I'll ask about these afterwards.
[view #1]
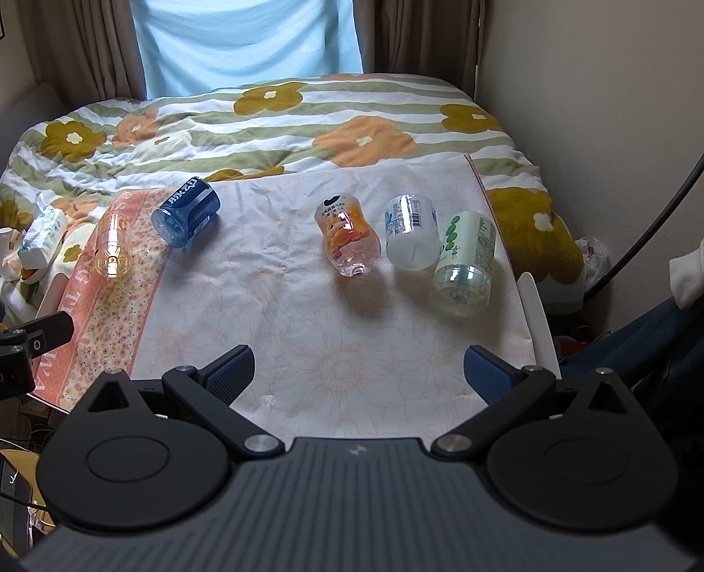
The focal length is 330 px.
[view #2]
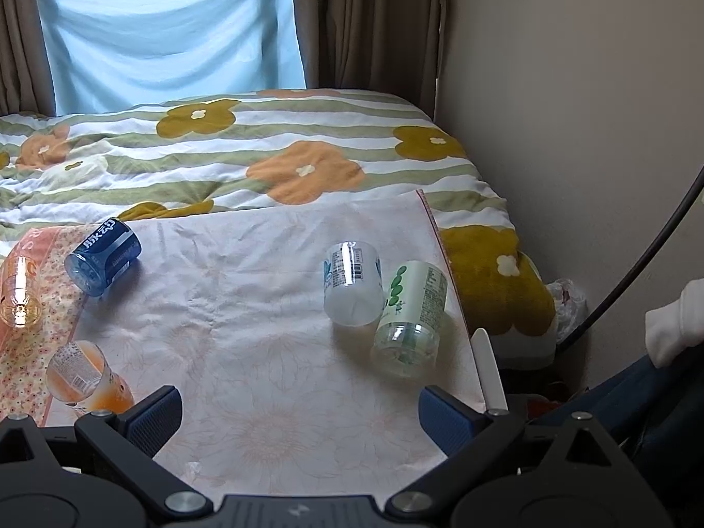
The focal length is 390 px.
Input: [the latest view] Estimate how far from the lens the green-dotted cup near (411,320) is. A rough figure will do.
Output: 33 cm
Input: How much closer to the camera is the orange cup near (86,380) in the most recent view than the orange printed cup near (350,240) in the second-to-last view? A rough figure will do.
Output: 6 cm
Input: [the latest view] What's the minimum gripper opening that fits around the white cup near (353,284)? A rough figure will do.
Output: 6 cm
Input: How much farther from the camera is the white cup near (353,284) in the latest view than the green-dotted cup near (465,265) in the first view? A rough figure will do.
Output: 6 cm
